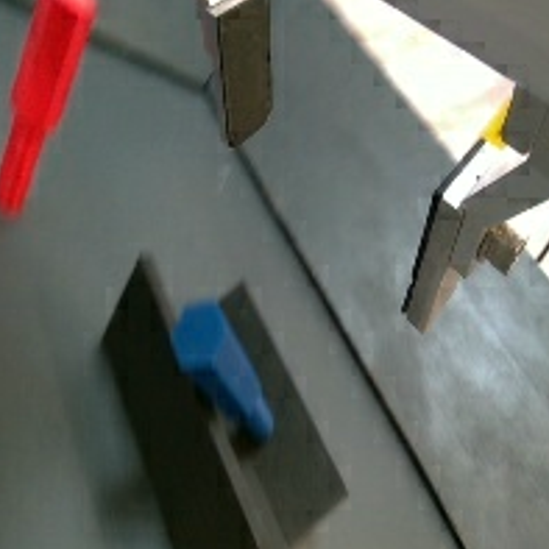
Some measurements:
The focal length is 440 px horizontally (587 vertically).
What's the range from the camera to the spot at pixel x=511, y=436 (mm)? About 361 millimetres from the camera.
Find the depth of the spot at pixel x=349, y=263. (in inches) About 17.2 inches from the camera.
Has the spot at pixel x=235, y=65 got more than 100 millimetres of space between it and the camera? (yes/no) Yes
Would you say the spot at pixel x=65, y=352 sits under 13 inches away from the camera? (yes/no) Yes
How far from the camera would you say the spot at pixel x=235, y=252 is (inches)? Its depth is about 15.0 inches.
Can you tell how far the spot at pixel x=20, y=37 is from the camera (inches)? Approximately 14.2 inches.
